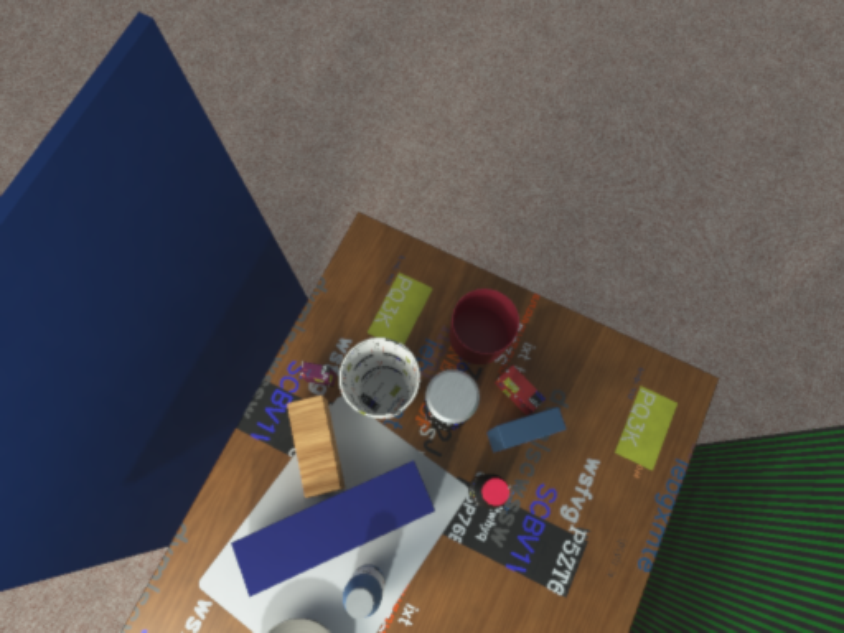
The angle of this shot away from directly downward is 15°.
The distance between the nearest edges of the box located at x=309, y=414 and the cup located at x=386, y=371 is 4.0 centimetres.
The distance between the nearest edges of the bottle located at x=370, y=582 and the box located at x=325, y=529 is 2.8 centimetres.
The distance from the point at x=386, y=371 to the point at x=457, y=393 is 15.3 centimetres.
